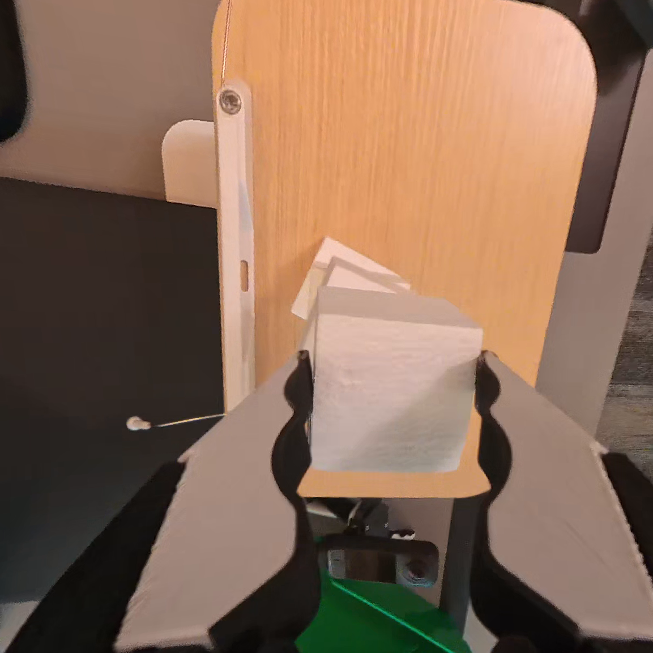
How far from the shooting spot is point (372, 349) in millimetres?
127

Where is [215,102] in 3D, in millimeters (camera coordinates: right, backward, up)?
(-56, -291, 118)

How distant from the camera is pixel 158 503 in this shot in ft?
0.272

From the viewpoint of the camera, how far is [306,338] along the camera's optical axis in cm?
16.4

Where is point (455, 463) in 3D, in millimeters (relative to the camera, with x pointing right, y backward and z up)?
(42, -137, -45)

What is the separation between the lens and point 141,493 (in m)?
0.086

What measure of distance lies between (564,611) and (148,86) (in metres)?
0.508

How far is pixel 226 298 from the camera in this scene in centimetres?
30.6

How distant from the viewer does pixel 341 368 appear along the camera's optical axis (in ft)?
0.423

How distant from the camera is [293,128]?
31.0 centimetres

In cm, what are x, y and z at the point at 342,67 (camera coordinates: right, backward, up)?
(1.5, -30.3, 14.8)

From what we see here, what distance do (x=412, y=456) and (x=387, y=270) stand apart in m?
0.202

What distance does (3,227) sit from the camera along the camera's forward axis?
0.462m

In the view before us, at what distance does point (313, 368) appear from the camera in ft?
0.432
